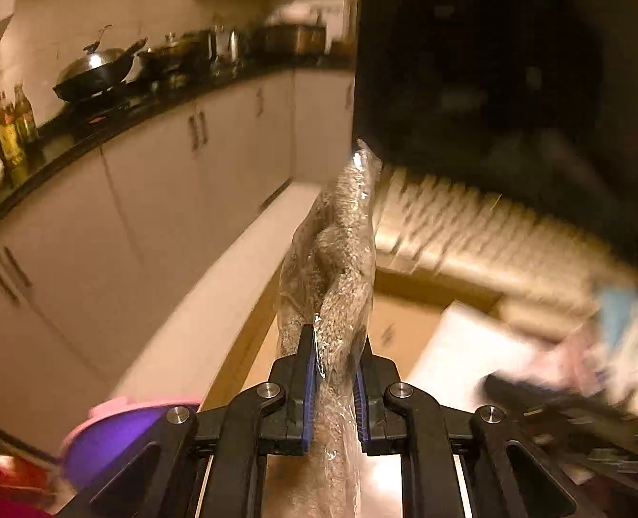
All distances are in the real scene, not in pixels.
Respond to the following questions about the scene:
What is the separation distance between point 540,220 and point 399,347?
0.853ft

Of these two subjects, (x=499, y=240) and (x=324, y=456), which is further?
(x=499, y=240)

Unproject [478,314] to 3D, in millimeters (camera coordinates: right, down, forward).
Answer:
(147, 51, 241)

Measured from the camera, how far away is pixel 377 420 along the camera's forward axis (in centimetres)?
6.8

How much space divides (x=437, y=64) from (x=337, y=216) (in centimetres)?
24.5

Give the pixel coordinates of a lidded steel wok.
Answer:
(97, 69)

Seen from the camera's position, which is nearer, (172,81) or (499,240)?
(499,240)

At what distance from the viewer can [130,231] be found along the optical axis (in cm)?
76.4

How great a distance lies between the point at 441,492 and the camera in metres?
0.040

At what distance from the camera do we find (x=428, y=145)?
30.9cm

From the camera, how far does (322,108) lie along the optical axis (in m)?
1.420

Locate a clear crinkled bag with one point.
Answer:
(335, 258)

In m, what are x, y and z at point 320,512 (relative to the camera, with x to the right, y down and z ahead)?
(-0.001, 0.086, 0.073)

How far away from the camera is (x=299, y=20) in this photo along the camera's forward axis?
1201 mm

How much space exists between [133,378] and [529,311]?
3.781ft

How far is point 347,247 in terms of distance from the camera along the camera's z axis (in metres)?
0.113

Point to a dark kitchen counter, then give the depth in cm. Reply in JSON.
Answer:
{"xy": [111, 120], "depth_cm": 60.4}

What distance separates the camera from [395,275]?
24.5cm

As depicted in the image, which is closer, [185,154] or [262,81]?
[185,154]

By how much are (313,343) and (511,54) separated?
0.319m
